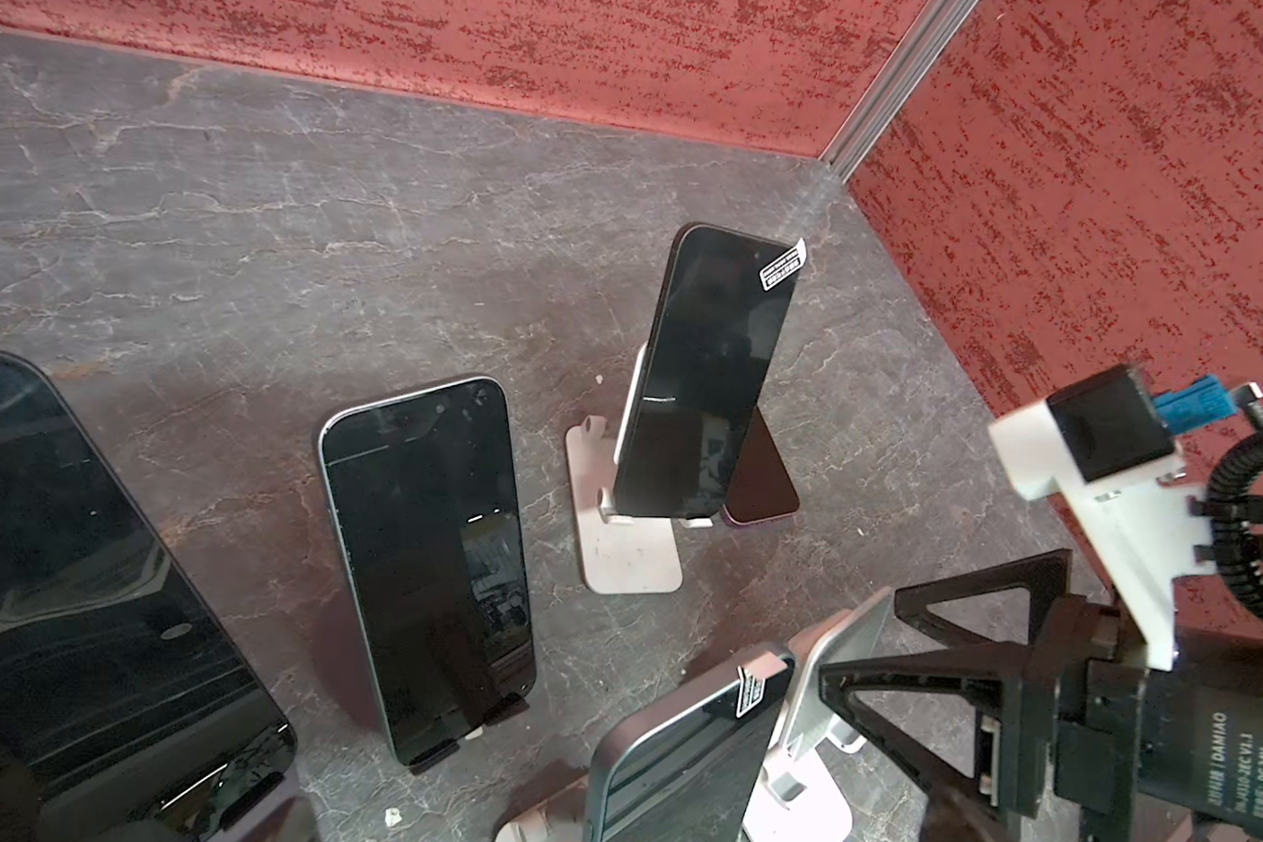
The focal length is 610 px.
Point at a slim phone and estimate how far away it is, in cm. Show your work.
Location: (725, 299)
Endpoints: (663, 516), (742, 234)
Apparent size = √((742 − 663)² + (516 − 234)²) = 293 px
Real size ≈ 14.4 cm
Depth = focal length × real size ÷ apparent size = 610 × 14.4 ÷ 293 = 30.0 cm
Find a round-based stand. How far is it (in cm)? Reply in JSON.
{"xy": [539, 841], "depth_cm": 26.9}
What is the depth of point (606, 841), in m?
0.165
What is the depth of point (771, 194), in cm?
67.4
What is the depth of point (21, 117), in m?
0.358
